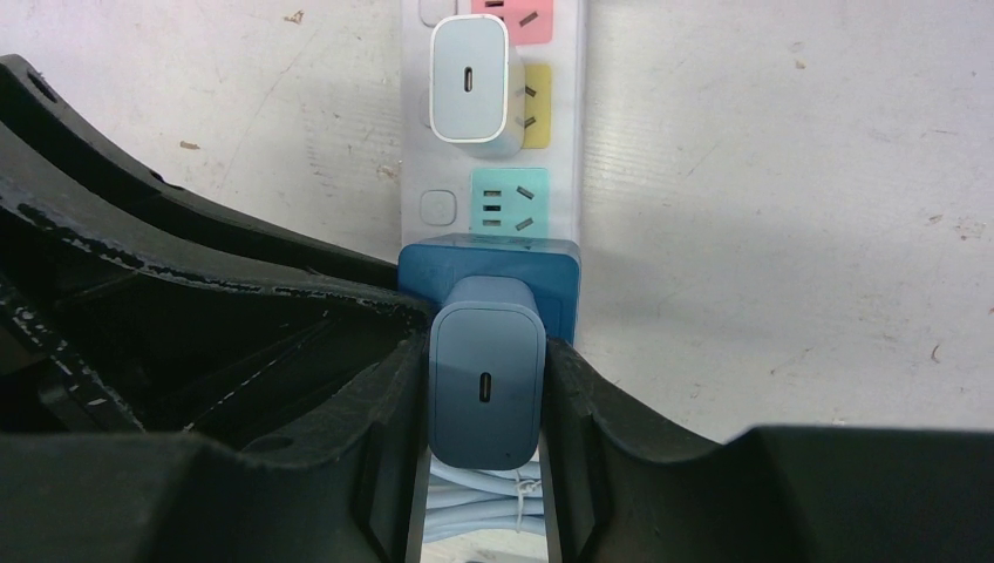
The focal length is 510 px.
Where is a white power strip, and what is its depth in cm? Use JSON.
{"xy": [447, 176], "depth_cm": 22.5}
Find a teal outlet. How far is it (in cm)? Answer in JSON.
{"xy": [509, 214], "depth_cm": 21.9}
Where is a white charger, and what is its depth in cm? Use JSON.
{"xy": [477, 67], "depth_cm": 16.9}
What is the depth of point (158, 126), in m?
0.280
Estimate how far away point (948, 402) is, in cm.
22.0
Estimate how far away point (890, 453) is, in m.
0.033
